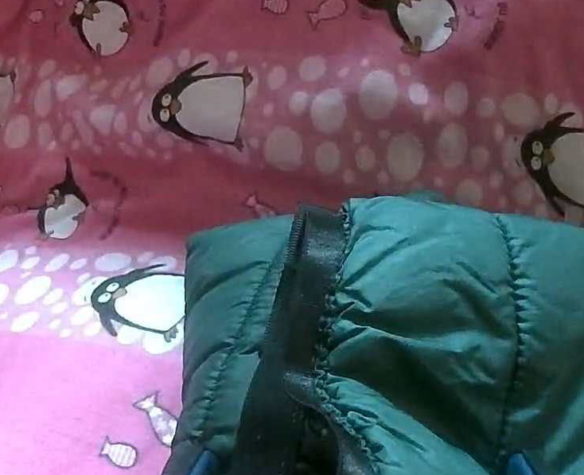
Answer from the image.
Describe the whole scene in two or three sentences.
A dark green quilted, puffy item with a black strip along it, possibly a folded jacket, lies at the lower right on a pink fabric. The fabric is printed with cartoon penguins, small fish and pale bubble-like spots. Small blue tips, probably parts of the gripper, show at the bottom edge.
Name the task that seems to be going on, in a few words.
Probably folding or handling a padded jacket
Tell me whether the surface at x=49, y=184 is closer to the camera than the pink penguin-print blanket near x=288, y=80.
no
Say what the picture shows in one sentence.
A green quilted item with a black strip, probably a folded padded jacket, rests on pink fabric patterned with penguins.
